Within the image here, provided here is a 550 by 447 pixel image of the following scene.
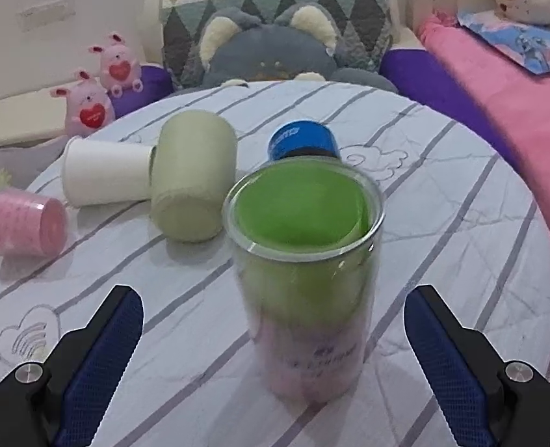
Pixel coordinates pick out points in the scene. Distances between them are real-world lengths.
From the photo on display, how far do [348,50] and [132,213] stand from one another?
855mm

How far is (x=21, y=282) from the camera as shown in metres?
0.307

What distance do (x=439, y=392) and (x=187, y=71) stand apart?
109.1 centimetres

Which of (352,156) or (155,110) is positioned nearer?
(352,156)

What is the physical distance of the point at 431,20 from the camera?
1.091m

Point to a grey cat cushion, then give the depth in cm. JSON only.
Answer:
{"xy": [272, 55], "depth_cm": 91.6}

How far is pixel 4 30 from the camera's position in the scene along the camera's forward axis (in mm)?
1158

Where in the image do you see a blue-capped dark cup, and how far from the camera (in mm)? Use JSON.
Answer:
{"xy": [302, 142], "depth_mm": 322}

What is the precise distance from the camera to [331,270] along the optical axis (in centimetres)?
15.1

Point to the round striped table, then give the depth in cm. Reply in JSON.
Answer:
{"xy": [474, 249], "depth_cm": 29.0}

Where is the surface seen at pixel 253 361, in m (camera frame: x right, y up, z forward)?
(-0.014, -0.090, 0.250)

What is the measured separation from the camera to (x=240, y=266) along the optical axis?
0.166 meters

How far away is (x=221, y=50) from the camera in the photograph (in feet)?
3.100

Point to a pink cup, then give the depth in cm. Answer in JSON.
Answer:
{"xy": [22, 223], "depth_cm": 29.9}

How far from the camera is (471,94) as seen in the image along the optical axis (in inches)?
31.77

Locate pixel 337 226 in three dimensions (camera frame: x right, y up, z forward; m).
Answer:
(0.028, -0.002, 0.178)

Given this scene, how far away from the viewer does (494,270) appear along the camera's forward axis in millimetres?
273

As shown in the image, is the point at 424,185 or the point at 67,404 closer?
the point at 67,404

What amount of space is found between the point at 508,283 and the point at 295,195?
0.638 ft

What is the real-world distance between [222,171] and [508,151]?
581 mm

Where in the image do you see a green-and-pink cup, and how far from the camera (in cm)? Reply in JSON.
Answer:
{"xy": [303, 276], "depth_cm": 15.2}

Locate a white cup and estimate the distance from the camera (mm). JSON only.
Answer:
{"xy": [103, 172], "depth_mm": 343}

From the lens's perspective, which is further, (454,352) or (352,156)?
(352,156)
